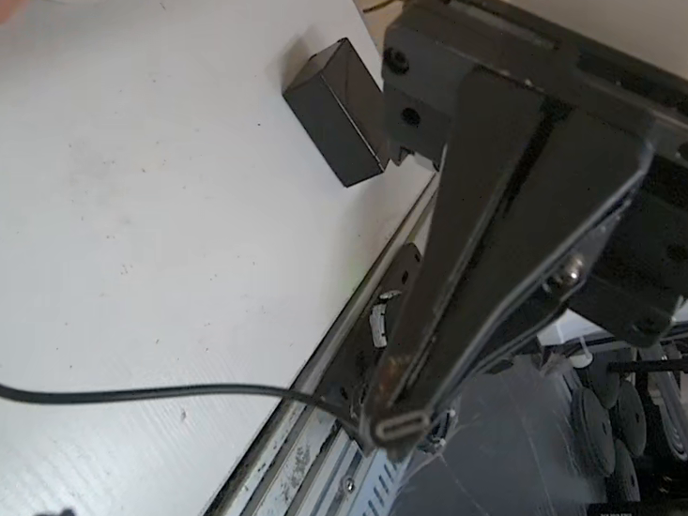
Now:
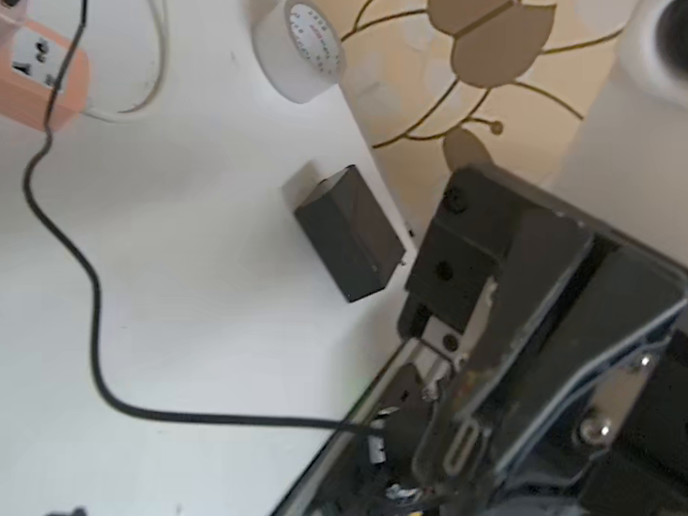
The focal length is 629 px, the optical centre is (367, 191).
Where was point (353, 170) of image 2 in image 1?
[345, 43]
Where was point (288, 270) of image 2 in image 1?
[283, 158]
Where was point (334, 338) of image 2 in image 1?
[333, 225]
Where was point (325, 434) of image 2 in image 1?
[325, 325]
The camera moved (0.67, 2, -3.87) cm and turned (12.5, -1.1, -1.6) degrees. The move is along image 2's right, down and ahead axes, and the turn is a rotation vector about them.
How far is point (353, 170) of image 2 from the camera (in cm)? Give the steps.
Same point in image 1: (345, 43)
Lens distortion: small, but non-square pixels can throw off triangulation
Estimated depth ~ 59.6 cm
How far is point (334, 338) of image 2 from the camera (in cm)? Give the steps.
Same point in image 1: (333, 225)
Lens distortion: small, but non-square pixels can throw off triangulation
Estimated depth ~ 55.8 cm
